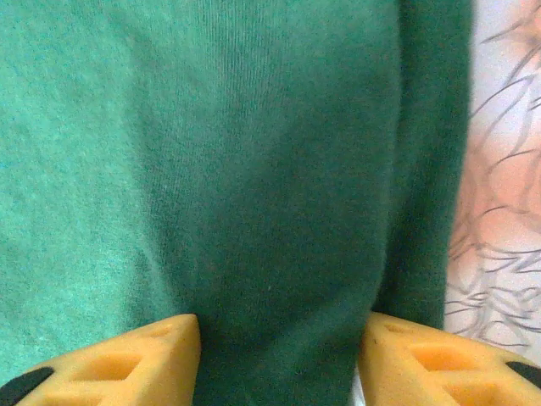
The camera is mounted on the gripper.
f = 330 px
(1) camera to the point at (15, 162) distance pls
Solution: 11.1 cm
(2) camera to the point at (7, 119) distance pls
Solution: 11.1 cm
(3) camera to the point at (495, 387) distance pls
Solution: 5.7 cm
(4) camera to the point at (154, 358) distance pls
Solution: 6.6 cm
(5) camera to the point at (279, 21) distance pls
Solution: 8.5 cm
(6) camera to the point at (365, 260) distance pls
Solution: 8.5 cm
